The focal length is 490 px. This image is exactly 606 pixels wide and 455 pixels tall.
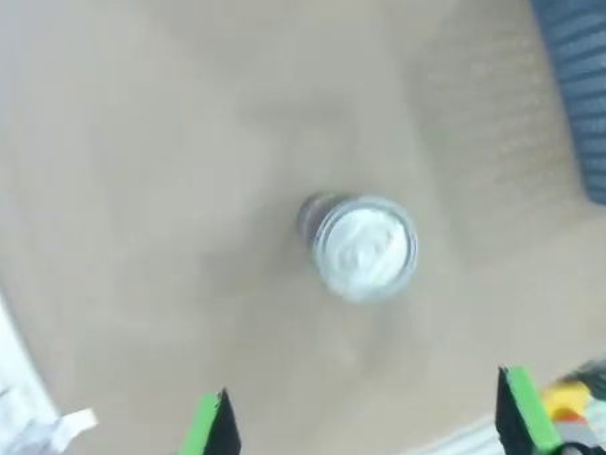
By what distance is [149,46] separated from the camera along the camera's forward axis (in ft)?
1.155

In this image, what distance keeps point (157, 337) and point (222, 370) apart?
0.061 m

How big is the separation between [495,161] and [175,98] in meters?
0.267

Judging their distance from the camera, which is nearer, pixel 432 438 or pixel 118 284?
pixel 118 284

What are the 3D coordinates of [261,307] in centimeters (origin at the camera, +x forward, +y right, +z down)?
(38.7, -3.4, 6.4)

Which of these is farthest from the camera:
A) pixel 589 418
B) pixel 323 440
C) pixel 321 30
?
pixel 589 418

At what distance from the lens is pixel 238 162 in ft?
1.217

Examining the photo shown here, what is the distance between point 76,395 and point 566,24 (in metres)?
0.524

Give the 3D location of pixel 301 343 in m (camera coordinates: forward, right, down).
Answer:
(0.394, -0.002, 0.095)

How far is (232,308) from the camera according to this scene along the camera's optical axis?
0.385 m

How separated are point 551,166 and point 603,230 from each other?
9.1 centimetres

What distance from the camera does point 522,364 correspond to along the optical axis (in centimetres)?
41.8

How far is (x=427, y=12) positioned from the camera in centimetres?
36.6

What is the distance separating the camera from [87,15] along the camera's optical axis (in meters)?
0.343

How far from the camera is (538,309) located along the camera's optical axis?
41.2 centimetres

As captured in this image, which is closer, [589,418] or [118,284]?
[118,284]

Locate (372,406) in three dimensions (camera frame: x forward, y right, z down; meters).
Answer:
(0.407, 0.060, 0.158)

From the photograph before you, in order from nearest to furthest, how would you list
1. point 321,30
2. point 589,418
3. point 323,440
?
point 321,30 → point 323,440 → point 589,418

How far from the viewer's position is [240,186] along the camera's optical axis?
373 millimetres

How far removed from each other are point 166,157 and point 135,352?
0.531ft

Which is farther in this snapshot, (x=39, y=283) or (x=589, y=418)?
(x=589, y=418)

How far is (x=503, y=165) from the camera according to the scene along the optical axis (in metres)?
0.390

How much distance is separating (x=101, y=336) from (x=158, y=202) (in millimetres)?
123
